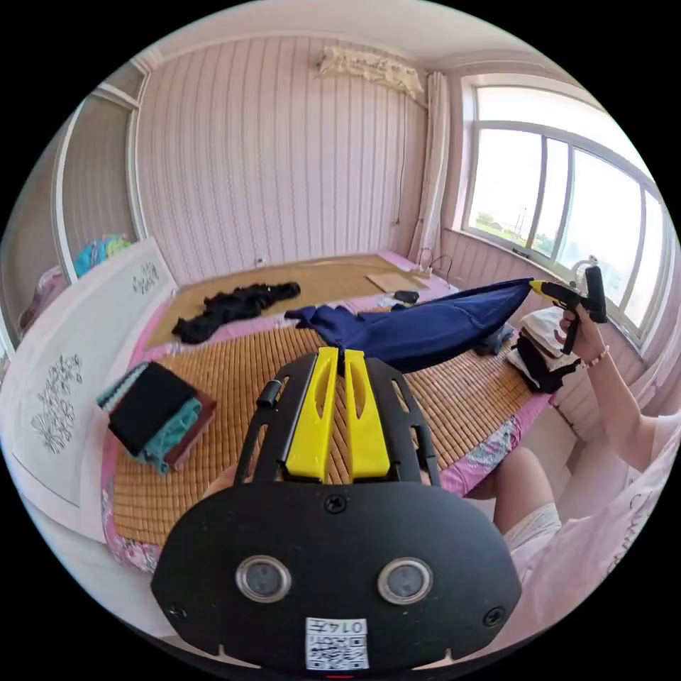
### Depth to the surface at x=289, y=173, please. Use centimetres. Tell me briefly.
From where the picture was taken, the surface at x=289, y=173 is about 150.9 centimetres away.

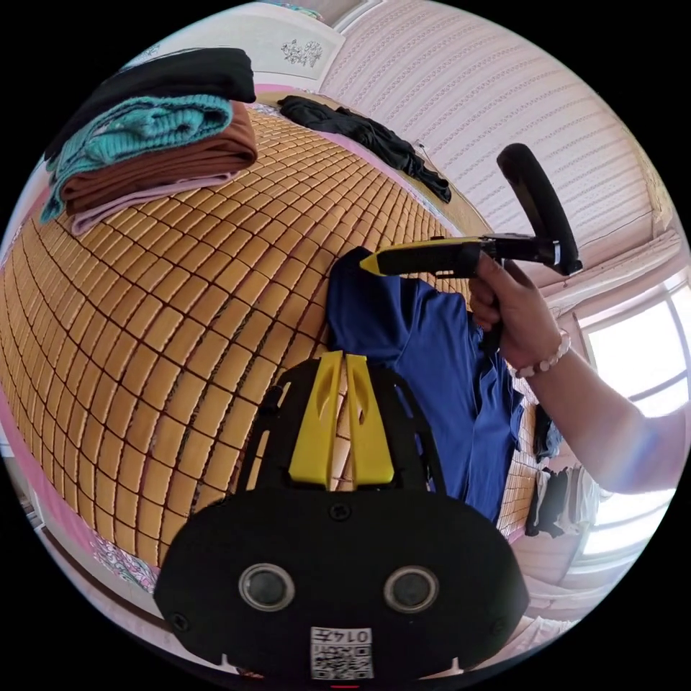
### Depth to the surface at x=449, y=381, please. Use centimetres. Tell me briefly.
From where the picture was taken, the surface at x=449, y=381 is about 35.9 centimetres away.

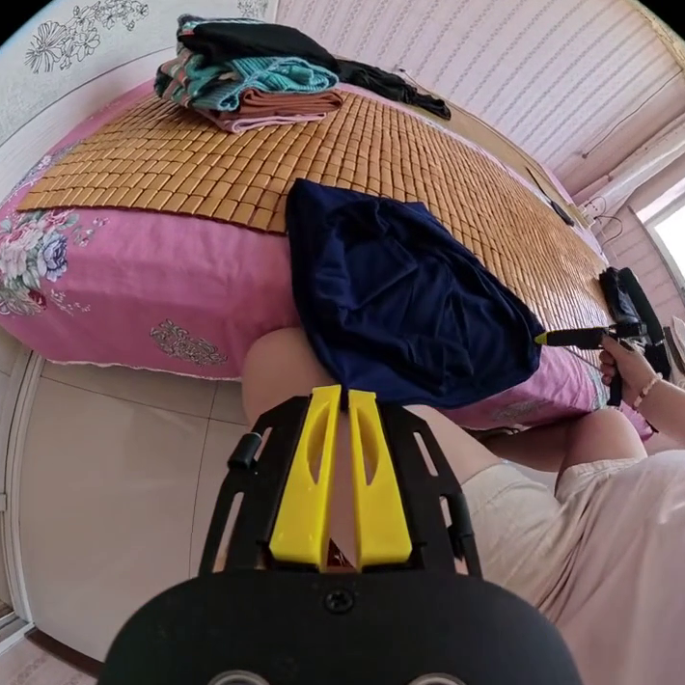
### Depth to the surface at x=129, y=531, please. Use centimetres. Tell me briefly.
From where the picture was taken, the surface at x=129, y=531 is about 53.3 centimetres away.

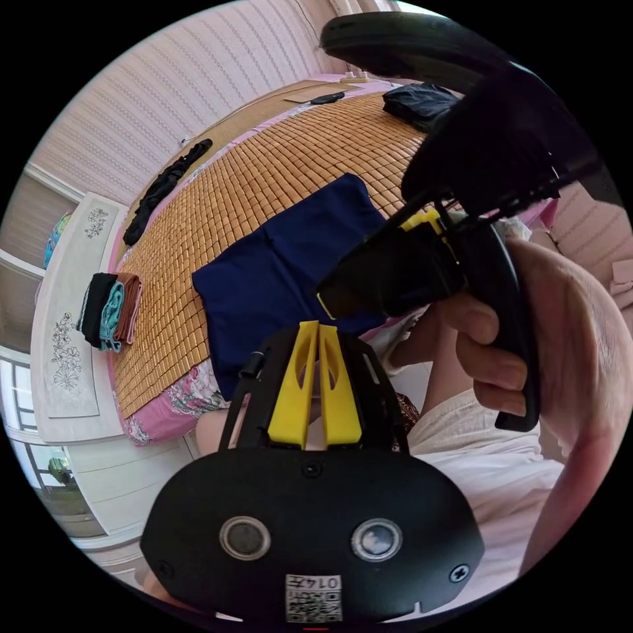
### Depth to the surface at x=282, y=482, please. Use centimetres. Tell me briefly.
From where the picture was taken, the surface at x=282, y=482 is about 4.1 centimetres away.

